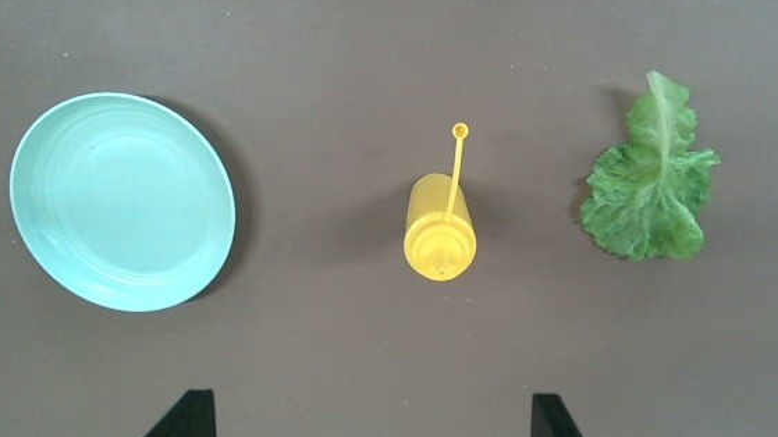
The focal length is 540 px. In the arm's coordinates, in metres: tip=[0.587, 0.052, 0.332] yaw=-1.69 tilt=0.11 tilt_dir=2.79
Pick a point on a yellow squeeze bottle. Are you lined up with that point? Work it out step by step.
Yellow squeeze bottle: at (440, 235)
Where the gripper would land: (402, 229)
Error right in the picture ≈ 0.025 m
Error up in the picture ≈ 0.003 m
Picture right, in the arm's axes = (cos(yaw), sin(yaw)) = (cos(-1.69), sin(-1.69)) = (-0.119, -0.993)
Picture up, in the arm's axes = (-sin(yaw), cos(yaw)) = (0.993, -0.119)
Move = error right × picture right + error up × picture up = 0.025 × (-0.119, -0.993) + 0.003 × (0.993, -0.119) = (0.000, -0.025) m
Target = tip + move = (0.587, 0.052) + (0.000, -0.025) = (0.587, 0.027) m
Length of the move = √(0.000² + (-0.025)²) = 0.025 m
Lined up (within 0.02 m)? 0.025 ≥ 0.02, so no
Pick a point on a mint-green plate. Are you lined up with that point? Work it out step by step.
Mint-green plate: at (121, 192)
Where the gripper would land: (402, 229)
Error right in the picture ≈ -0.260 m
Error up in the picture ≈ 0.004 m
Picture right, in the arm's axes = (cos(yaw), sin(yaw)) = (cos(-1.69), sin(-1.69)) = (-0.119, -0.993)
Picture up, in the arm's axes = (-sin(yaw), cos(yaw)) = (0.993, -0.119)
Move = error right × picture right + error up × picture up = -0.260 × (-0.119, -0.993) + 0.004 × (0.993, -0.119) = (0.035, 0.258) m
Target = tip + move = (0.587, 0.052) + (0.035, 0.258) = (0.622, 0.310) m
Length of the move = √(0.035² + 0.258²) = 0.260 m
Lined up (within 0.02 m)? 0.260 ≥ 0.02, so no
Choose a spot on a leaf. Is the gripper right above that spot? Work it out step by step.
Leaf: at (650, 185)
Where the gripper would land: (402, 229)
Error right in the picture ≈ 0.210 m
Error up in the picture ≈ 0.011 m
Picture right, in the arm's axes = (cos(yaw), sin(yaw)) = (cos(-1.69), sin(-1.69)) = (-0.119, -0.993)
Picture up, in the arm's axes = (-sin(yaw), cos(yaw)) = (0.993, -0.119)
Move = error right × picture right + error up × picture up = 0.210 × (-0.119, -0.993) + 0.011 × (0.993, -0.119) = (-0.014, -0.210) m
Target = tip + move = (0.587, 0.052) + (-0.014, -0.210) = (0.573, -0.158) m
Length of the move = √((-0.014)² + (-0.210)²) = 0.210 m
Lined up (within 0.02 m)? 0.210 ≥ 0.02, so no
